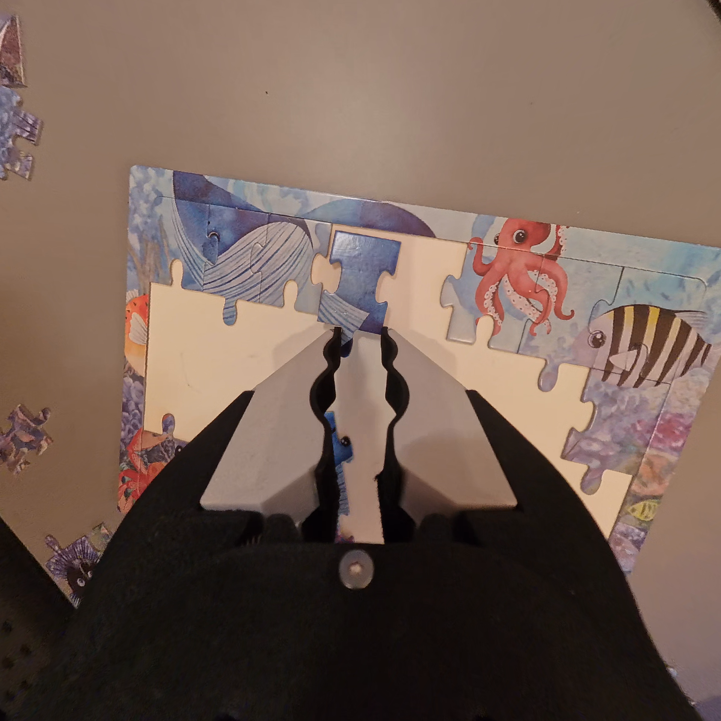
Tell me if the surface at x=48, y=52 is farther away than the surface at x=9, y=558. No
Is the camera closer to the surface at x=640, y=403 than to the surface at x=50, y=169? Yes
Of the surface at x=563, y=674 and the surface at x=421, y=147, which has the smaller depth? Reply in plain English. Comparing how far the surface at x=563, y=674 and the surface at x=421, y=147 are from the camera, the nearer is the surface at x=563, y=674.
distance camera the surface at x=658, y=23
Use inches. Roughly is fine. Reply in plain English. The camera is separated from the surface at x=658, y=23 by 5 inches.
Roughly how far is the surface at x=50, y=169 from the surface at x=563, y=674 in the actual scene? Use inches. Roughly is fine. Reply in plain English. The 3D distance between the surface at x=50, y=169 and the surface at x=563, y=674 comes to 11 inches.
